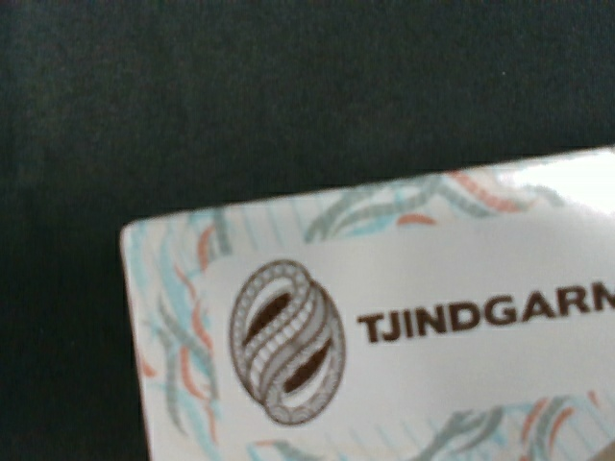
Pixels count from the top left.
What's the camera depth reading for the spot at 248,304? 2.8 inches
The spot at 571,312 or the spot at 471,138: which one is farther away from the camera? The spot at 471,138
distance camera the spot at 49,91 6.7 inches
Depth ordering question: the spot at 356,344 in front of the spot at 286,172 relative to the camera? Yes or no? Yes
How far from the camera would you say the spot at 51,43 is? 6.7 inches
